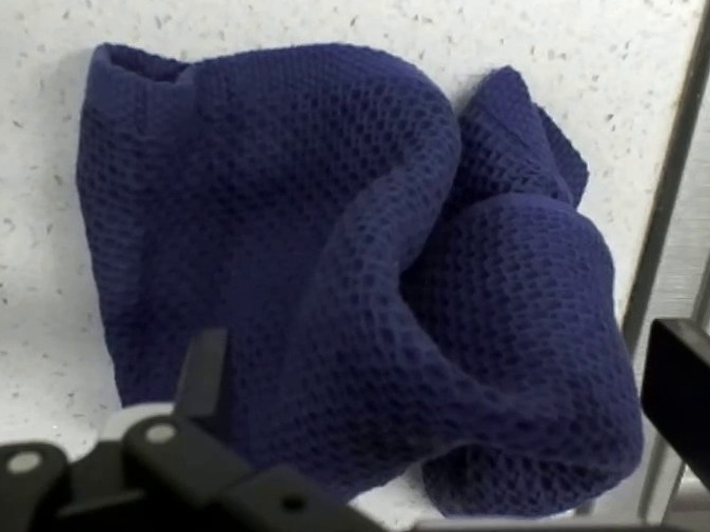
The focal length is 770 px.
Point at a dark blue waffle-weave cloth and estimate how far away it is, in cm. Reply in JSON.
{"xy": [416, 363], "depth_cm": 15.8}
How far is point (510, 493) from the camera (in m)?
0.217
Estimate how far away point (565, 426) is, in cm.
16.1
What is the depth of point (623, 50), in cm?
26.6
